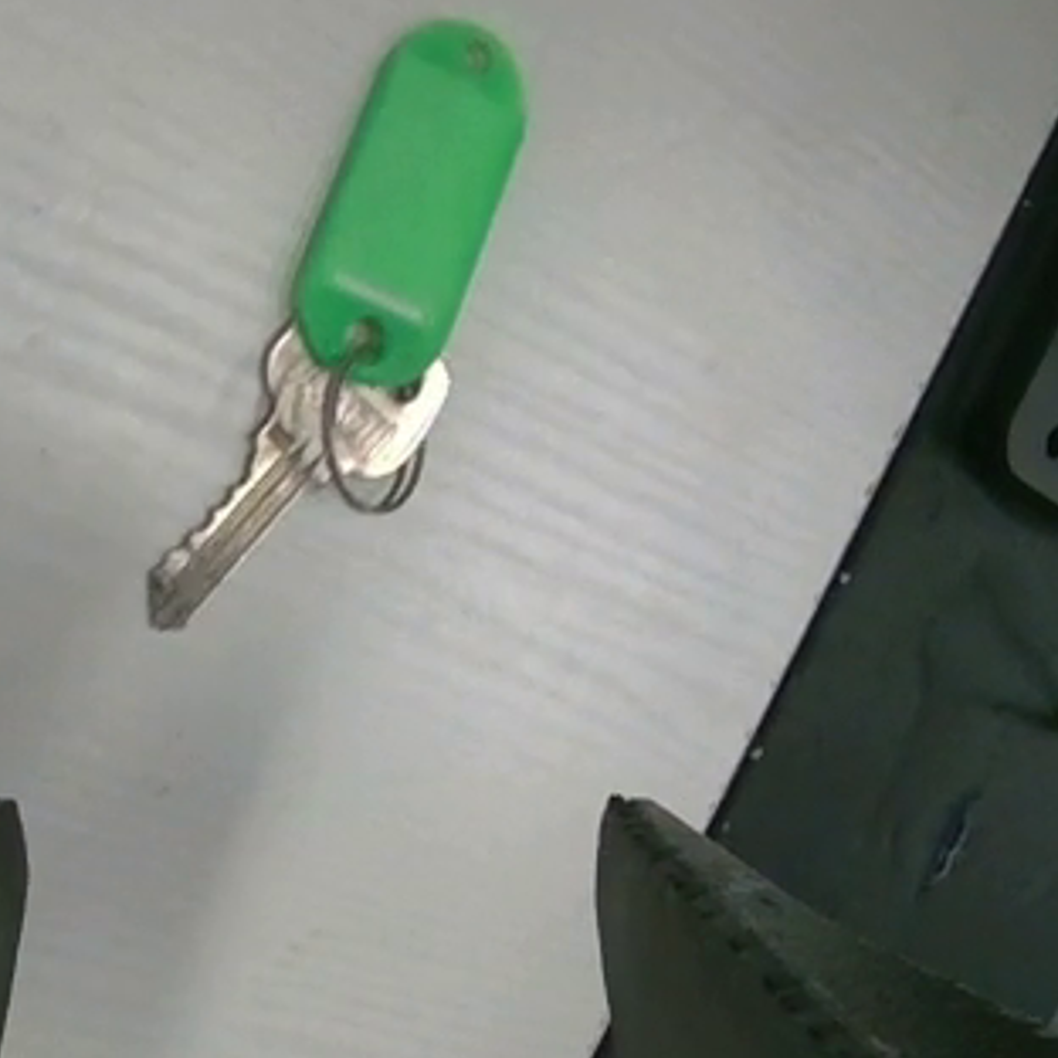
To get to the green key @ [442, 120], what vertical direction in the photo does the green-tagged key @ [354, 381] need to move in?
Up
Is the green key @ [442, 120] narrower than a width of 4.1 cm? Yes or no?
Yes
